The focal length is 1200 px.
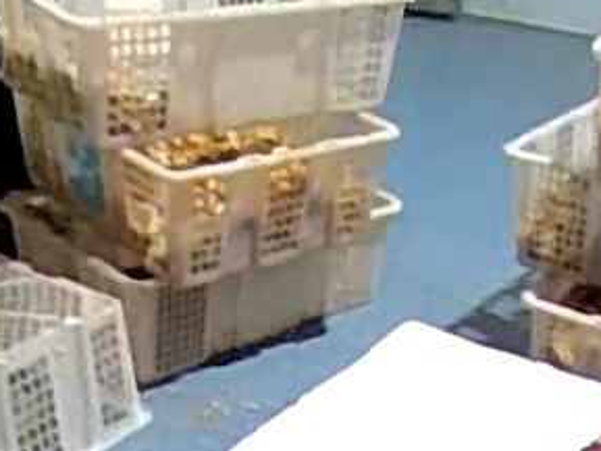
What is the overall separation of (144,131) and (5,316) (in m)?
0.248

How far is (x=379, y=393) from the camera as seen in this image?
0.964 meters

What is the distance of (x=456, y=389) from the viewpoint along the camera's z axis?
38.48 inches

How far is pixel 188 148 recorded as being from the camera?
1504 millimetres

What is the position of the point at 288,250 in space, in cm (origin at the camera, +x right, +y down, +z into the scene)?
(-1.5, 3.0, 145.5)

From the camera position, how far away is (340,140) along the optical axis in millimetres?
1386

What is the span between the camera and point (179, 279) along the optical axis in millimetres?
1405

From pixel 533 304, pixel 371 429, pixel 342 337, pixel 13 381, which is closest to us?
pixel 371 429

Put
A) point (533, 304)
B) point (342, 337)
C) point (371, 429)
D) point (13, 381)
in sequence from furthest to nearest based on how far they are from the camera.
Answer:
point (342, 337), point (533, 304), point (13, 381), point (371, 429)

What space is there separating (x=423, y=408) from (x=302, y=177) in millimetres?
528

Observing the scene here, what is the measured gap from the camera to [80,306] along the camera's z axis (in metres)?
1.340

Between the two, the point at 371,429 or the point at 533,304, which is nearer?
the point at 371,429

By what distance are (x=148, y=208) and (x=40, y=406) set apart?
0.803ft

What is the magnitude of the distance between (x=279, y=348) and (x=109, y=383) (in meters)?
0.275

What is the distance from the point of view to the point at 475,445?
3.041 ft

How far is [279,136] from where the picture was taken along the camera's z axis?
1.488 meters

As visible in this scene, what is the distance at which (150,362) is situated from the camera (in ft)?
4.915

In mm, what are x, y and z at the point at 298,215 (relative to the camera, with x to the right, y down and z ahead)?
(-2, -12, 1399)

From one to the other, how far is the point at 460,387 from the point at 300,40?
0.544 m

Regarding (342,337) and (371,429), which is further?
(342,337)

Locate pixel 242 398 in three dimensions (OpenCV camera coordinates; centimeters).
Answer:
(-7.1, 21.1, 147.6)

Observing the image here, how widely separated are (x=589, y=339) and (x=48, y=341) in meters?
0.606

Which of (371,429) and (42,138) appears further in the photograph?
(42,138)
